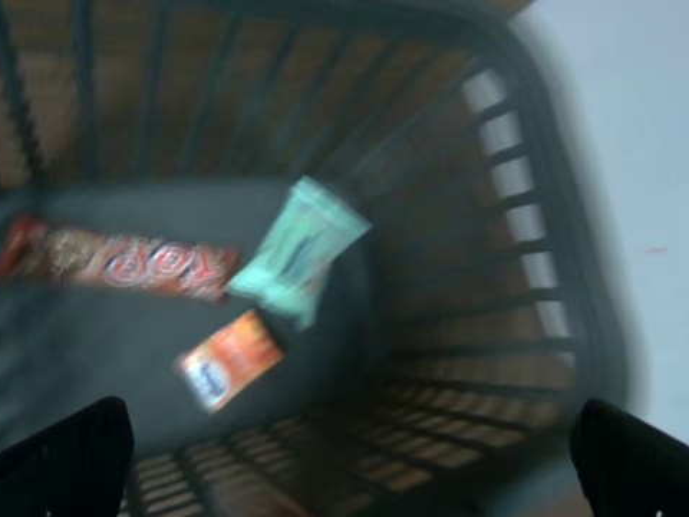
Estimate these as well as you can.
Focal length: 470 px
### distance left right from fingers to the packet at (69, 256), in inches? Format: JSON Use signs: + is right.
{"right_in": -8.6}

### distance left right from fingers to the basket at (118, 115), in inches? Format: JSON Use signs: + is right.
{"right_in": -6.1}

### What vertical offset, in the gripper frame, lies between the basket and the gripper's approach axis, in inches? Format: JSON Count up as positive.
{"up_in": 0.9}

### How far forward is the packet at (69, 256), measured from the fingertips along where the gripper points, in inches? Format: JSON
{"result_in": 10.0}

